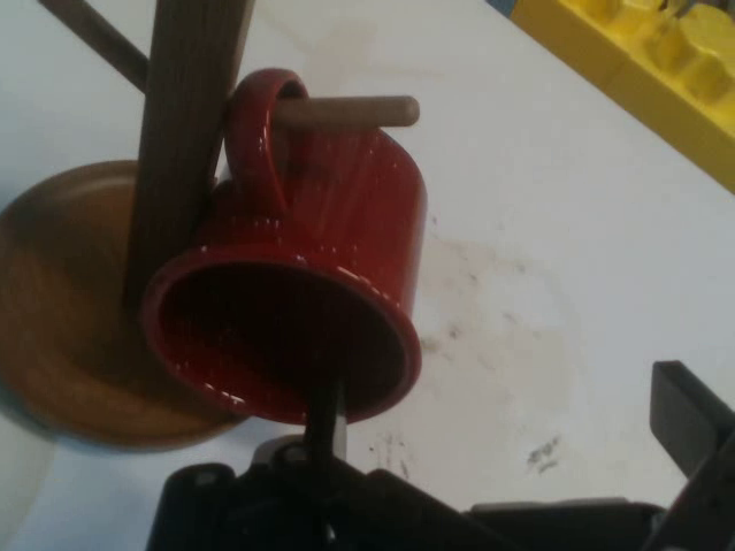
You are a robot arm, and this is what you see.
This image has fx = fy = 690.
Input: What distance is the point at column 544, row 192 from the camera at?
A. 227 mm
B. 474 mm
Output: B
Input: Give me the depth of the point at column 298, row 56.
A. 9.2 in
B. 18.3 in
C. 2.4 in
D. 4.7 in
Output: B
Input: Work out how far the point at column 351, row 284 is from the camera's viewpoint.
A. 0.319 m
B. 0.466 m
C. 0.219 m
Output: C
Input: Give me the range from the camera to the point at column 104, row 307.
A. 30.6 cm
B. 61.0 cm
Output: A
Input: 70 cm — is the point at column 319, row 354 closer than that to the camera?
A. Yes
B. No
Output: A
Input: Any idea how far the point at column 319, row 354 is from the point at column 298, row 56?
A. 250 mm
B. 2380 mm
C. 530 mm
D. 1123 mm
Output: A
